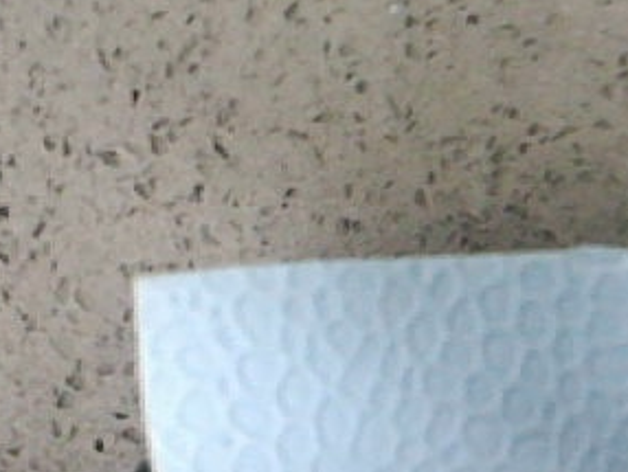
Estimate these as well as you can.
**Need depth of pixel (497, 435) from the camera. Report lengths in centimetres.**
9.4 cm

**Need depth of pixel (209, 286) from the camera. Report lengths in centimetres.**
9.9 cm

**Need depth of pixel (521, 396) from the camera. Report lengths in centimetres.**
9.4 cm

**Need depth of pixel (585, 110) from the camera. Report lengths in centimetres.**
16.7 cm

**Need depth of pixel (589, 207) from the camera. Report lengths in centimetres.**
16.4 cm

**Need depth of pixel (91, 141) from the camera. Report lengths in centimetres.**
17.7 cm

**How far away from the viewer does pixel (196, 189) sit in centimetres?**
17.4 cm

